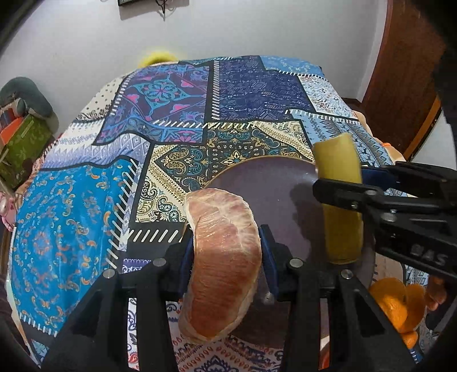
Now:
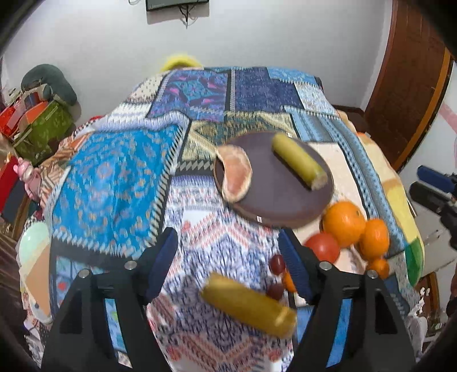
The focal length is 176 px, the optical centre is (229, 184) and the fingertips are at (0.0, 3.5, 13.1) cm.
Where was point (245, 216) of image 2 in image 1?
[242, 338]
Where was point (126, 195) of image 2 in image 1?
[70, 282]
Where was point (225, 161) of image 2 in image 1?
[199, 233]
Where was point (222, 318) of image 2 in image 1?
out of view
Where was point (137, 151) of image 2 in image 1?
[75, 209]
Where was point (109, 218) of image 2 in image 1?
[62, 308]
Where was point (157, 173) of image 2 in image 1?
[101, 249]
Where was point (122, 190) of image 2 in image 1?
[64, 277]
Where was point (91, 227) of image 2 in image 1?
[49, 315]
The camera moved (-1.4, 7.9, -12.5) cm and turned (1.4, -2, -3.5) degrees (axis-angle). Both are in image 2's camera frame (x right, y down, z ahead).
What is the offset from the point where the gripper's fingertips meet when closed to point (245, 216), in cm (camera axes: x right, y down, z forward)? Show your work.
In image 1: (242, 338)
Lens distortion: too large to triangulate
Depth ≈ 23.2 cm
Right of the camera = (x - centre x) · depth / focal length = (245 - 229) · 23.2 / 176 = 2.1 cm
Down from the camera = (y - centre y) · depth / focal length = (216 - 184) · 23.2 / 176 = 4.2 cm
Offset = (right, down, depth) - fingertips = (2.1, 4.2, 23.2) - (0.0, 3.5, 13.1) = (2.1, 0.7, 10.1) cm
Between the fingers? no
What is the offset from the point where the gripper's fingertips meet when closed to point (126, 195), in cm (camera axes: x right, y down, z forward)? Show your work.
In image 1: (70, 282)
Lens distortion: too large to triangulate
Depth ≈ 23.2 cm
Right of the camera ≈ -15.5 cm
Down from the camera ≈ 1.6 cm
Offset = (right, down, depth) - fingertips = (-15.5, 1.6, 23.2) - (0.0, 3.5, 13.1) = (-15.5, -1.9, 10.1) cm
Between the fingers? no
